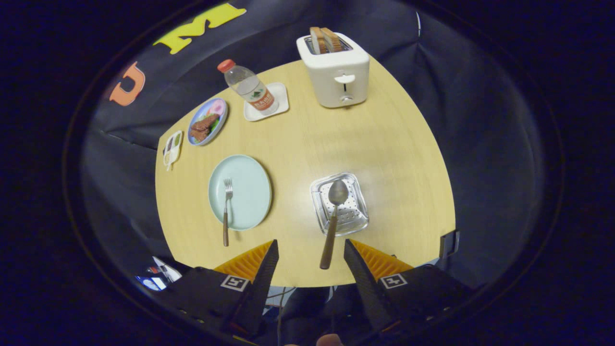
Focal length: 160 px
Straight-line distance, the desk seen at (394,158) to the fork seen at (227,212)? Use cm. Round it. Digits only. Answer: 43
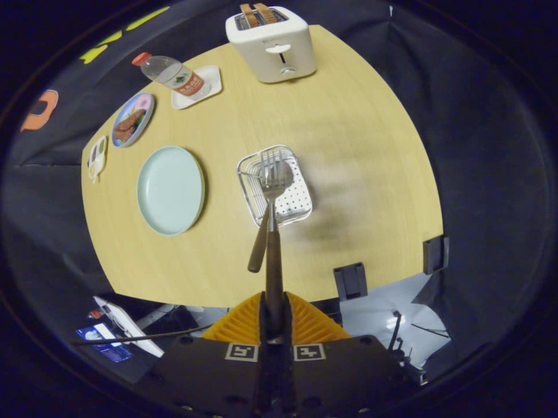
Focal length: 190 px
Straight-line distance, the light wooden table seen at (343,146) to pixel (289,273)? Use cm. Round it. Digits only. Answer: 28
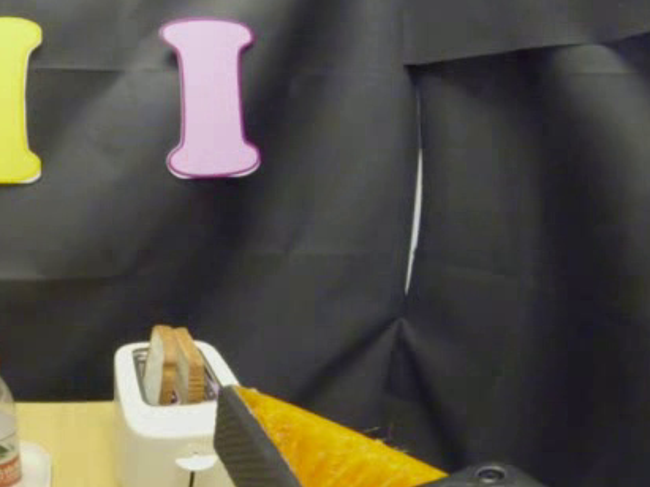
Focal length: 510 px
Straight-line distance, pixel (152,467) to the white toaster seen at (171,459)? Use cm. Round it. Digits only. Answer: 2
